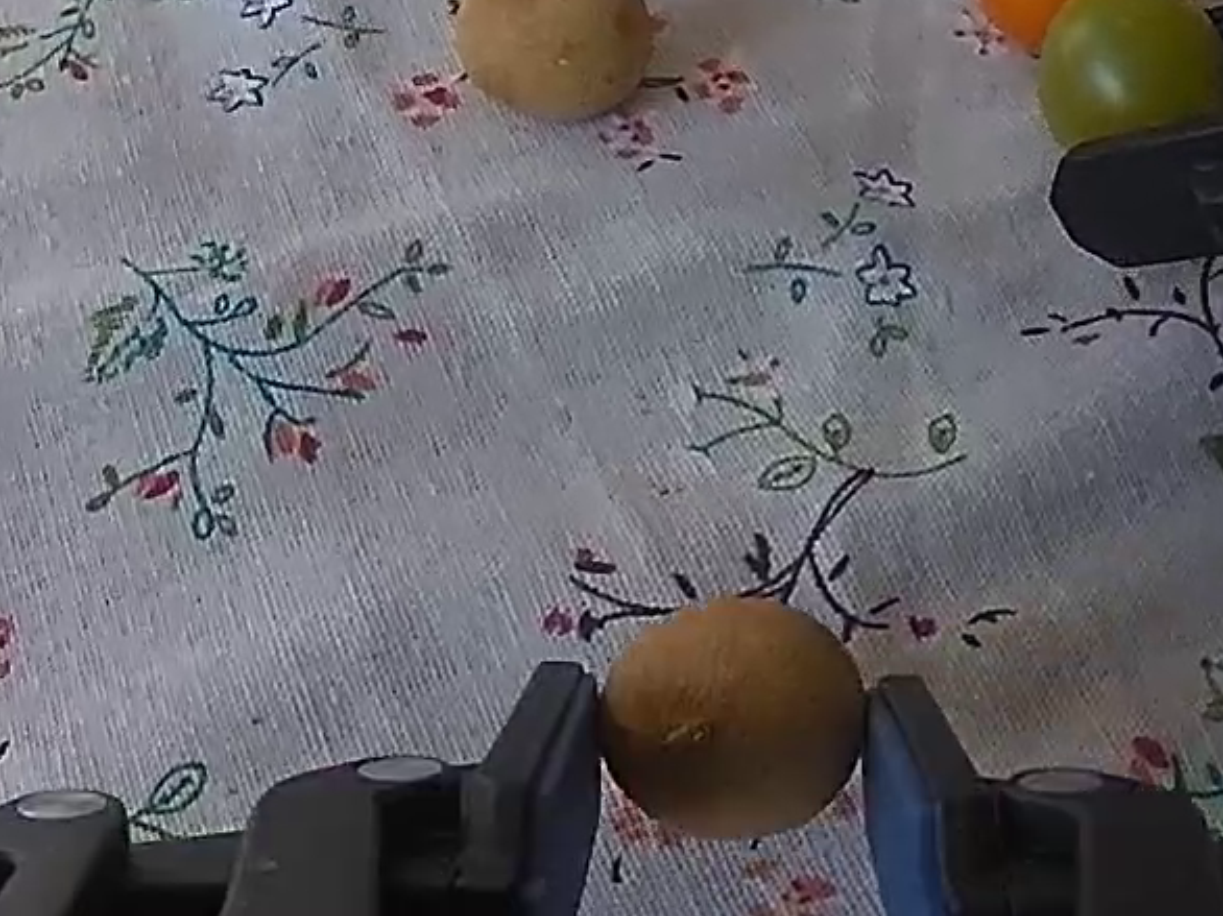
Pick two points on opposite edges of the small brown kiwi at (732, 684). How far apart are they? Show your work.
Actual size ≈ 2.3 cm
Endpoints: (727, 597), (743, 836)
Apparent size = √((743 − 727)² + (836 − 597)²) = 240 px
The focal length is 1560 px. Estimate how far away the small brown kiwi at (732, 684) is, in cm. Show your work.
Depth = focal length × actual size / apparent size = 1560 × 2.3 / 240 = 14.9 cm
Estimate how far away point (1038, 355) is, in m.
0.211
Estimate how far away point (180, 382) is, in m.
0.198
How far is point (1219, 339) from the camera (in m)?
0.214
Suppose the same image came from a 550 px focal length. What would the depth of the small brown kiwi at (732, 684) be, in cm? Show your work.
Depth = focal length × actual size / apparent size = 550 × 2.3 / 240 = 5.3 cm
